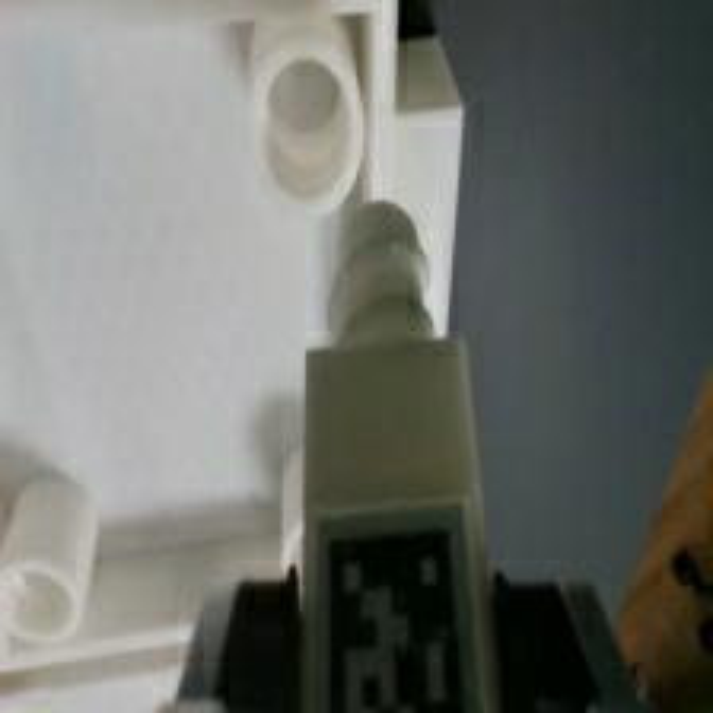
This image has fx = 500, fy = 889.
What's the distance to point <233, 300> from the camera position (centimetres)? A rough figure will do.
19
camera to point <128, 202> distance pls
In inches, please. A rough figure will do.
7
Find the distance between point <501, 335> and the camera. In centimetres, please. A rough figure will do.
22
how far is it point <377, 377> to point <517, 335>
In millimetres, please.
149
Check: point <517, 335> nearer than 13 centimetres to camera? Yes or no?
No.
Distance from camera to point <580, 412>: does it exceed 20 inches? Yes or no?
No.
